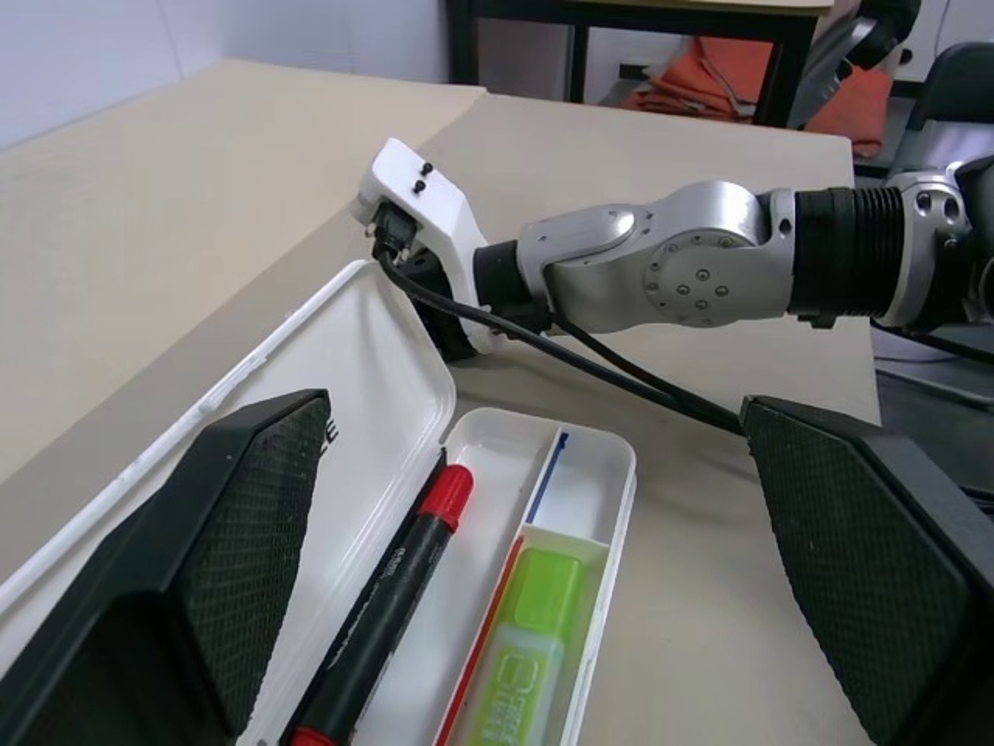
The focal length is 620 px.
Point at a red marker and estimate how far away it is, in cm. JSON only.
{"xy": [350, 679], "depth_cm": 20.8}
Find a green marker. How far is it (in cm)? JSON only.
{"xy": [533, 625], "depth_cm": 21.5}
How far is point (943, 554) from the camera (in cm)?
6.1
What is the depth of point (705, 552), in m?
0.256
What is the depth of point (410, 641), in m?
0.232
